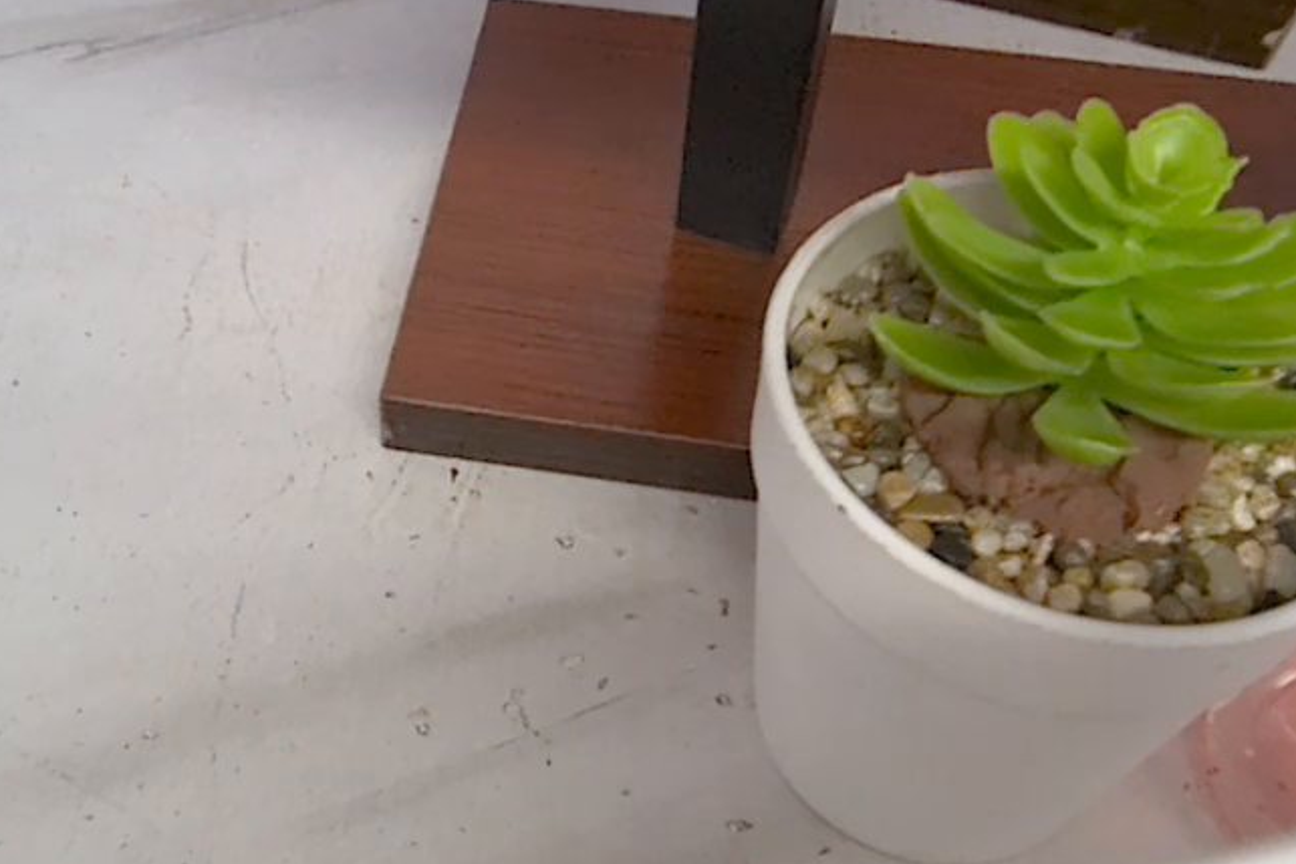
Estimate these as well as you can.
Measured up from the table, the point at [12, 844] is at 0.000 m.
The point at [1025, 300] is 0.104 m above the table.
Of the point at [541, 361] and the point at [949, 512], the point at [949, 512] is higher.
